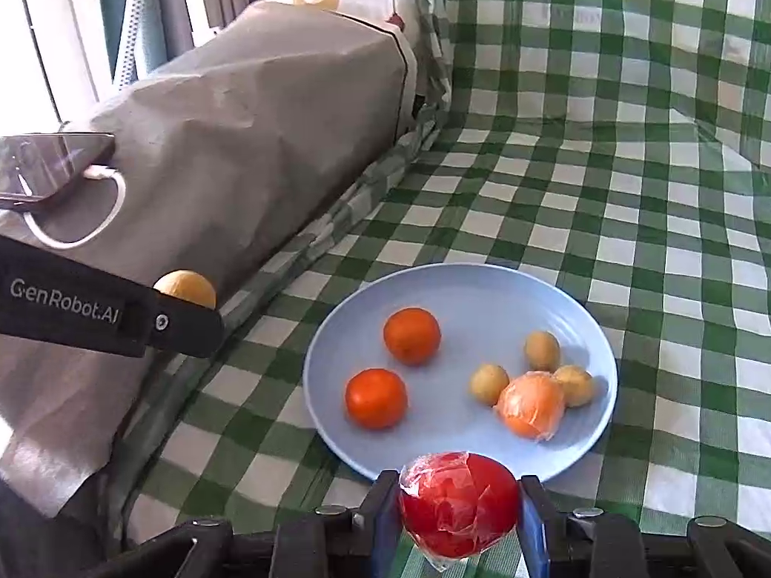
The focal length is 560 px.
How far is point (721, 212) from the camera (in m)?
0.510
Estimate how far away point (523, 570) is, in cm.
28.2
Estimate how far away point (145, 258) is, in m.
0.304
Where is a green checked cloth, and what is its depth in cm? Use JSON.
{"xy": [752, 109], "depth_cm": 53.2}
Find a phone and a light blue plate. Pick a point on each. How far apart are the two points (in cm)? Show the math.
Phone: pixel (19, 173), depth ≈ 27.0 cm
Light blue plate: pixel (485, 310), depth ≈ 40.6 cm
Gap across the image ≈ 32.8 cm
Depth gap = 40.6 - 27.0 = 13.6 cm
Straight-line distance = √(gap across the image² + depth gap²) = √(32.8² + 13.6²) = 35.5 cm
